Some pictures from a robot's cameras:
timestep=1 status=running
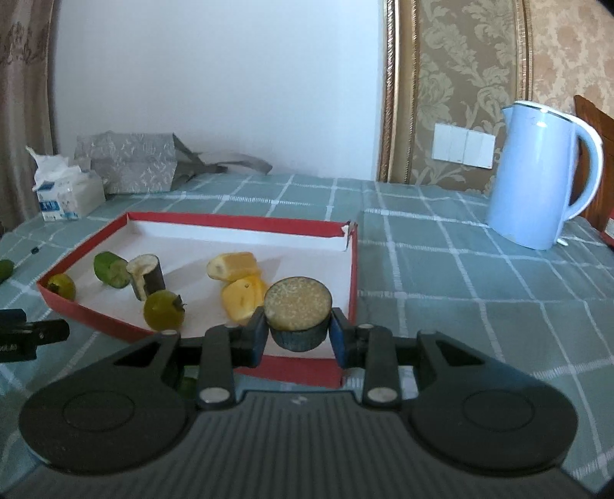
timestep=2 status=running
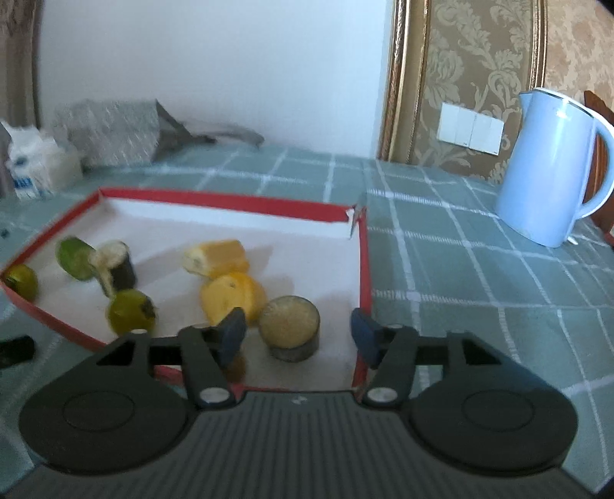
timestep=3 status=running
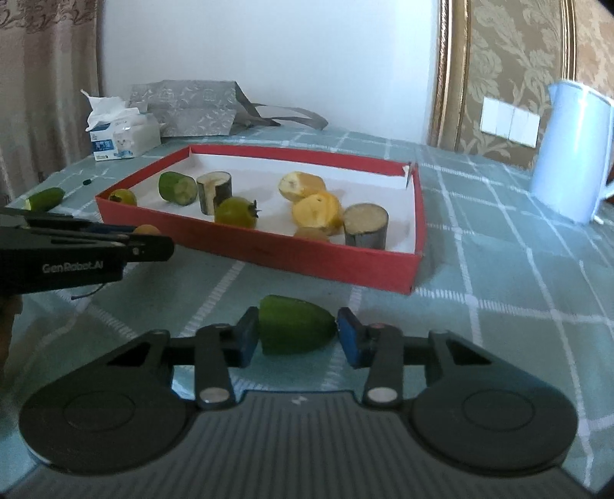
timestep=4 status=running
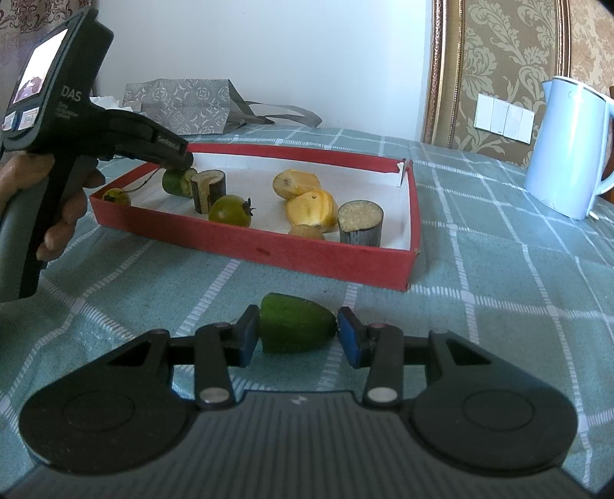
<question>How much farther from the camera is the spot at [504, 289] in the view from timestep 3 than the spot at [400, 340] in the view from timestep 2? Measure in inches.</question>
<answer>4.5</answer>
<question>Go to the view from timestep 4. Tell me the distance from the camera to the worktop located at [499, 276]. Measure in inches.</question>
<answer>8.2</answer>
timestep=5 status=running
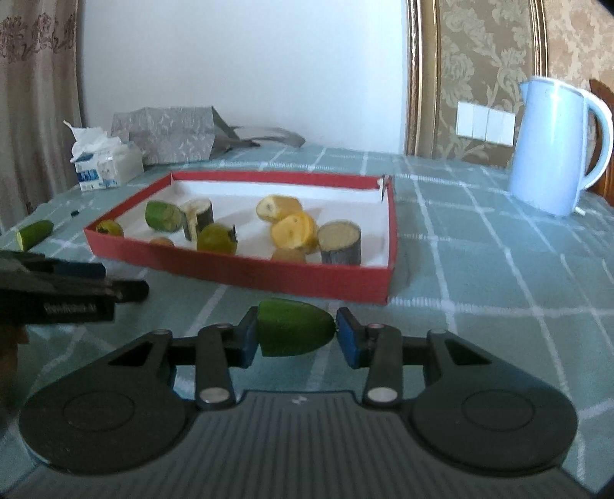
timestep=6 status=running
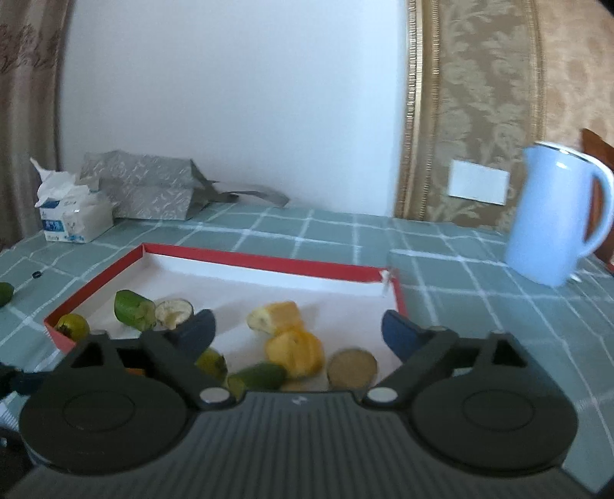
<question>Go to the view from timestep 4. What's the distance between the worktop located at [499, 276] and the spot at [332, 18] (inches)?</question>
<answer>29.9</answer>
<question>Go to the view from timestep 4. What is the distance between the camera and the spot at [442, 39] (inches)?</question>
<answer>18.9</answer>
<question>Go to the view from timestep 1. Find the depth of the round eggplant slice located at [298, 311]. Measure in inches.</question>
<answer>5.1</answer>
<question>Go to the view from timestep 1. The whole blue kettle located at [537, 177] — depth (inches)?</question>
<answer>13.0</answer>
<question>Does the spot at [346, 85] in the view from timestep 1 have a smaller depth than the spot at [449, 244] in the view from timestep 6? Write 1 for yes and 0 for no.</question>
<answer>0</answer>
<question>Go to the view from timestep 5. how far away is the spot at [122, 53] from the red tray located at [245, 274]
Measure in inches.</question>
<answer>43.8</answer>
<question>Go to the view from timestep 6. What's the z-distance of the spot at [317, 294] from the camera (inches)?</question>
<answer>12.6</answer>
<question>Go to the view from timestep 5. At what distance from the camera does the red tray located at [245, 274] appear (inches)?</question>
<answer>8.6</answer>
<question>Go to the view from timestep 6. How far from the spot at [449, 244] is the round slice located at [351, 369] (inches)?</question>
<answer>15.6</answer>
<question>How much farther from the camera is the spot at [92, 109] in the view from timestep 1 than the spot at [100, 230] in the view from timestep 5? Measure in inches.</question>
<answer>20.2</answer>
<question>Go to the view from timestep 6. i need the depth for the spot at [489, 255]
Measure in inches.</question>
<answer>17.4</answer>
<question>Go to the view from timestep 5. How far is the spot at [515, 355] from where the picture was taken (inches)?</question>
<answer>5.9</answer>
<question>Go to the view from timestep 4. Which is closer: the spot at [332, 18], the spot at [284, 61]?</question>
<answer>spot at [332, 18]</answer>
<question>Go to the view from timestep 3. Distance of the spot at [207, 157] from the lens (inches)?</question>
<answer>15.5</answer>
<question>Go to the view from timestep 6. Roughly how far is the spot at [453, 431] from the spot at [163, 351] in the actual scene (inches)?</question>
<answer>3.0</answer>
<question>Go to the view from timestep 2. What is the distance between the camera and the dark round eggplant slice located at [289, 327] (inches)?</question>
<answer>6.2</answer>
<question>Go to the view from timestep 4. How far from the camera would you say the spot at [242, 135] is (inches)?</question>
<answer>21.3</answer>
